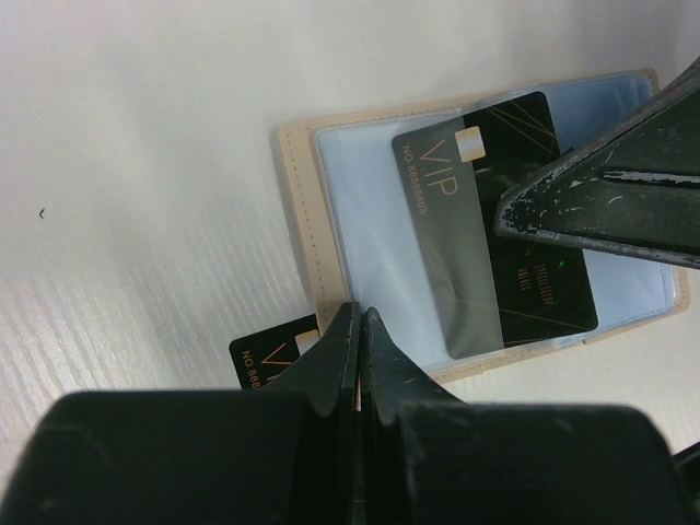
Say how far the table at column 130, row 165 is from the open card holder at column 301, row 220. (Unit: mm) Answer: 58 mm
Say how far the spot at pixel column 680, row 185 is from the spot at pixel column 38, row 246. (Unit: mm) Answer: 193 mm
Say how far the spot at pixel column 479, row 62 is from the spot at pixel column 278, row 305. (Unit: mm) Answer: 118 mm
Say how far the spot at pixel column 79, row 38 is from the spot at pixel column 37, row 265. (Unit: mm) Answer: 72 mm
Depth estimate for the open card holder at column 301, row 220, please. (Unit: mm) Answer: 150 mm
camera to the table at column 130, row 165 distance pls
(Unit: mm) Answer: 137 mm
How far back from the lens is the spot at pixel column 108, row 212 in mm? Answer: 137 mm
